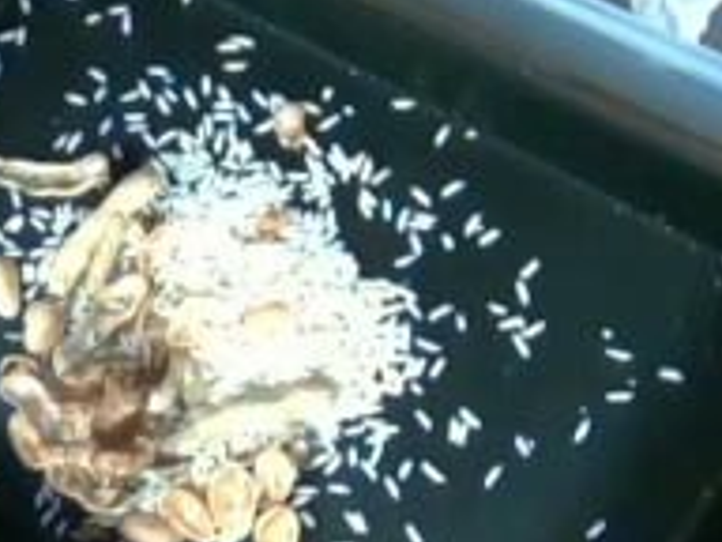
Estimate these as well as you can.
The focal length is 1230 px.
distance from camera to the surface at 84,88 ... 374 millimetres
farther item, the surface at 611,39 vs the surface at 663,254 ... the surface at 663,254
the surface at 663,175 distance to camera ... 345 millimetres
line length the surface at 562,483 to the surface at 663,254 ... 67 millimetres
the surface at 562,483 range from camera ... 351 millimetres
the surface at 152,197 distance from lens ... 367 millimetres
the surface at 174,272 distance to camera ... 363 millimetres
